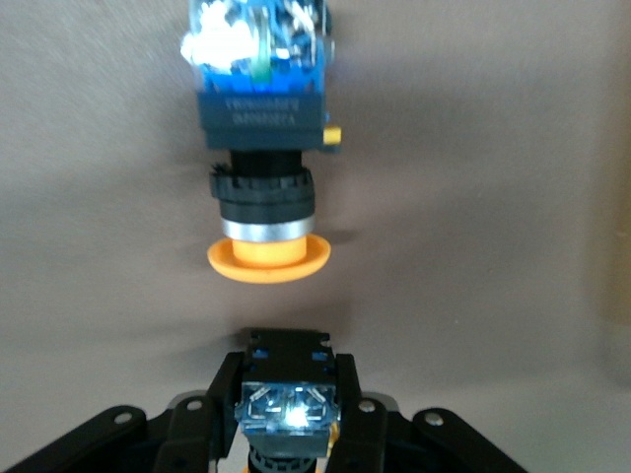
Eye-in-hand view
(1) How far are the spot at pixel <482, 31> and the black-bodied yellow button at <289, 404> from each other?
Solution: It's about 140 mm.
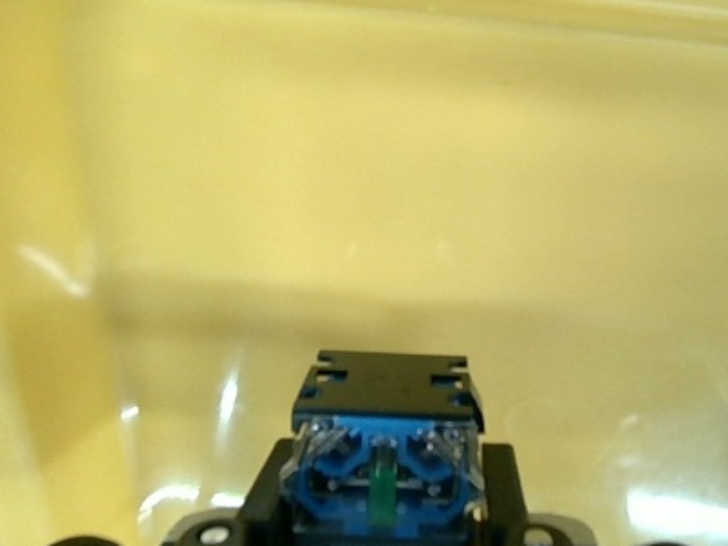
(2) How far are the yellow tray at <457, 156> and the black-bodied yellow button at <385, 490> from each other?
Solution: It's about 74 mm.
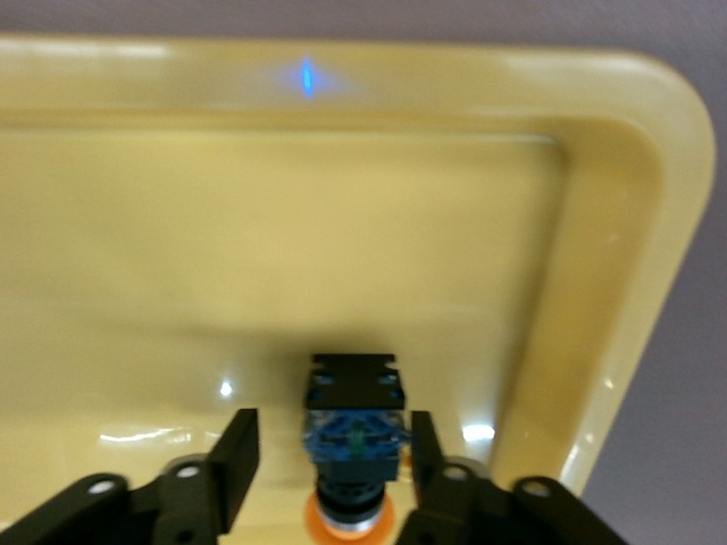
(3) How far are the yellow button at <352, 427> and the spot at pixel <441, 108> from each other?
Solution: It's about 106 mm.
